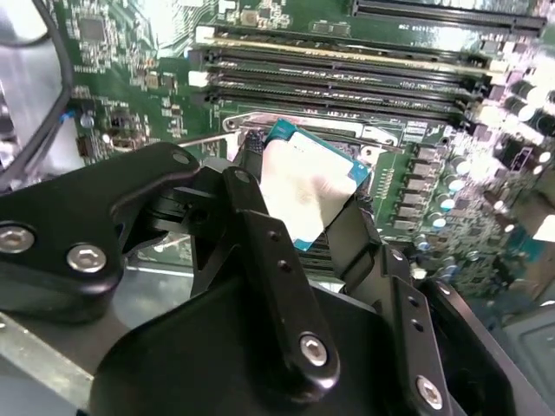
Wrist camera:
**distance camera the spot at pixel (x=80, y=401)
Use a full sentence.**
From where the picture was taken, the spot at pixel (x=80, y=401) is about 58 millimetres away.

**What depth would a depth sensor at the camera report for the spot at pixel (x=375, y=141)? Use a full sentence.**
Looking through the camera, the spot at pixel (x=375, y=141) is about 201 millimetres away.

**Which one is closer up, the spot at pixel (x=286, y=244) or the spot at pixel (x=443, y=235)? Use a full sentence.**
The spot at pixel (x=286, y=244) and the spot at pixel (x=443, y=235) differ in depth, and the closer of them is the spot at pixel (x=286, y=244).

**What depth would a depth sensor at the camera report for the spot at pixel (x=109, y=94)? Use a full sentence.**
From the lens, the spot at pixel (x=109, y=94) is about 198 millimetres away.

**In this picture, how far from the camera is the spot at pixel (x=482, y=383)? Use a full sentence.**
The distance from the camera to the spot at pixel (x=482, y=383) is 86 millimetres.

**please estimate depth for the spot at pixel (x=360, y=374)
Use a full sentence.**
The camera sees the spot at pixel (x=360, y=374) at a depth of 70 millimetres.

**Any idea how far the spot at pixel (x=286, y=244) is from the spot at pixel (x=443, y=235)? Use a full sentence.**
The vector from the spot at pixel (x=286, y=244) to the spot at pixel (x=443, y=235) has a length of 191 millimetres.

